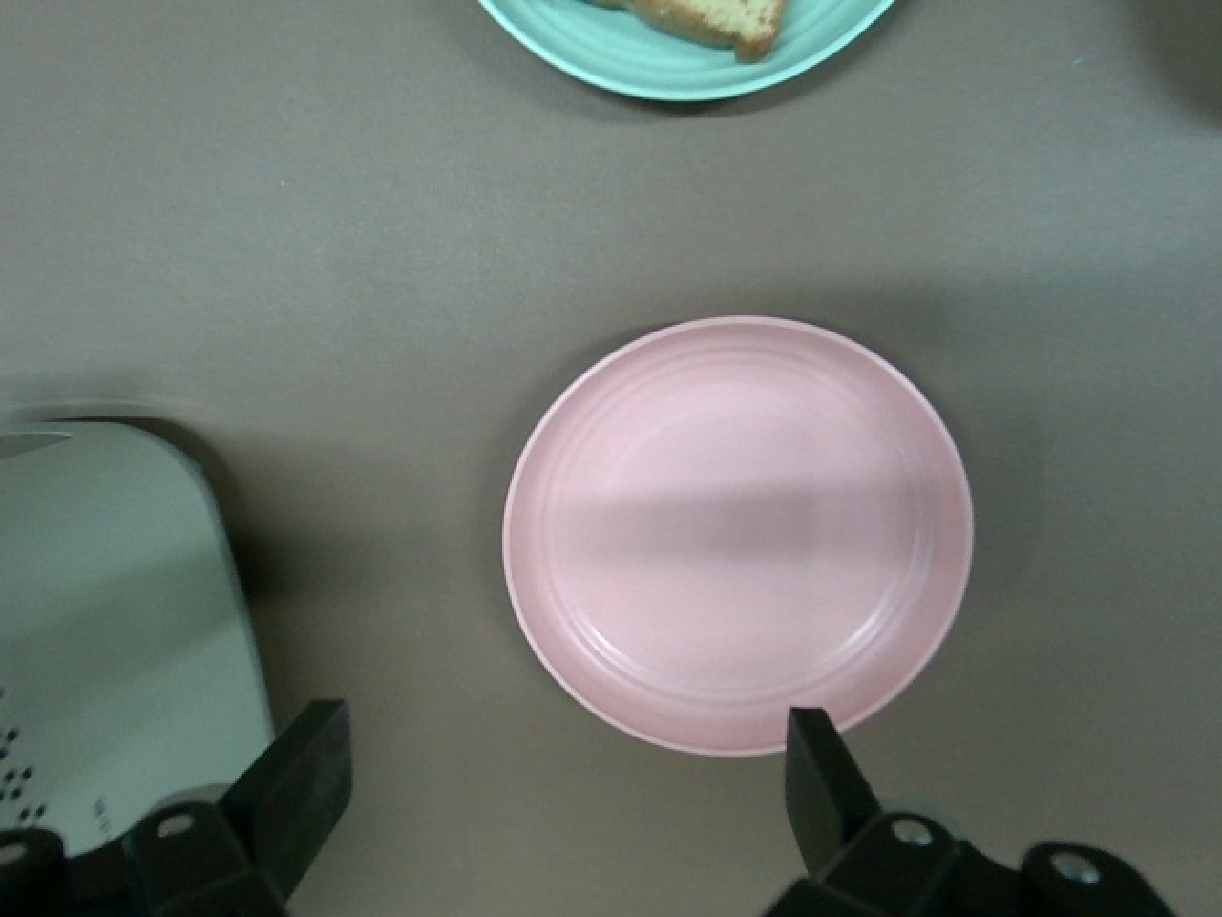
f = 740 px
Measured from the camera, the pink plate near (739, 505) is 333 mm away.
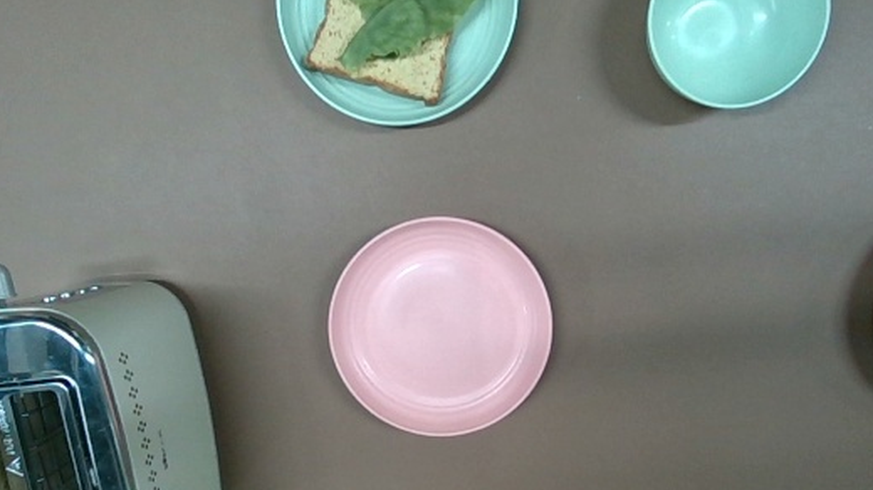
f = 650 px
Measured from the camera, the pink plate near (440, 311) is 598 mm away.
